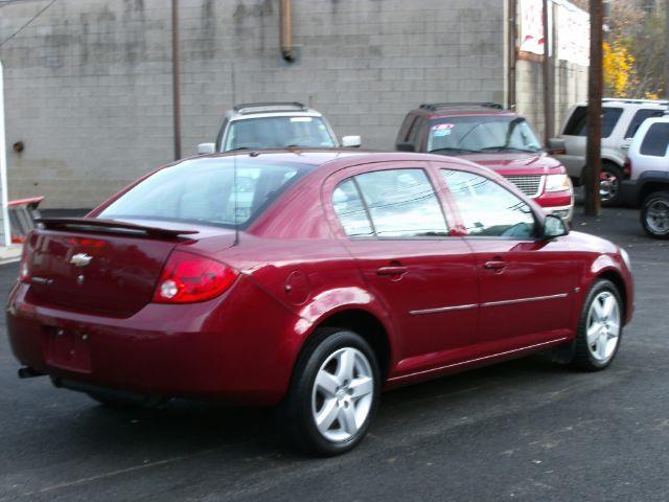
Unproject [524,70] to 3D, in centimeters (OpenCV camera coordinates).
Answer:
(423, -402, 2316)

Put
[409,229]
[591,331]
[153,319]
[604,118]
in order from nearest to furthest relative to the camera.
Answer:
[153,319] → [409,229] → [591,331] → [604,118]

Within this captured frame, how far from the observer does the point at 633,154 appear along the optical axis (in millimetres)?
17453

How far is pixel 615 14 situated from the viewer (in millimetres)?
51625

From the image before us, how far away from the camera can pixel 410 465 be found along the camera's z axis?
5262mm

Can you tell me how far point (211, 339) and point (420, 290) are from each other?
147 cm

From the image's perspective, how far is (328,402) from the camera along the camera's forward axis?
5.37 m

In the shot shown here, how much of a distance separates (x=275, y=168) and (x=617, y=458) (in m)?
2.40

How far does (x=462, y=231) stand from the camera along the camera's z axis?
20.7ft

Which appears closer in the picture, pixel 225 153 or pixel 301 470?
pixel 301 470

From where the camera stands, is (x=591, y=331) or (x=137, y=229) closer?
(x=137, y=229)

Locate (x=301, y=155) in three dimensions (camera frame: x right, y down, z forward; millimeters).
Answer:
(-193, -559, 6078)

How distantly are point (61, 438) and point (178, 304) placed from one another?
1.39 m

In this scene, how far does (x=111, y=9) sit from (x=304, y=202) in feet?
64.1

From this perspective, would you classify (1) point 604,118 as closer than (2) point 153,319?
No

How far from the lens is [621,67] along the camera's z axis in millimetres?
37406

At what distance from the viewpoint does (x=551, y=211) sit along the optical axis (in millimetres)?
14172

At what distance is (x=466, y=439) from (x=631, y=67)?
4288 centimetres

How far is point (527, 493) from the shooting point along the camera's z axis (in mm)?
4887

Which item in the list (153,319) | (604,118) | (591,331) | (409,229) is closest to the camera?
(153,319)

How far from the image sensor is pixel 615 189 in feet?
68.4

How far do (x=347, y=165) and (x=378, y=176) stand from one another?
0.78 feet

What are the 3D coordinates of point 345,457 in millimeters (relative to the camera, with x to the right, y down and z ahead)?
(57, 1076, 5418)
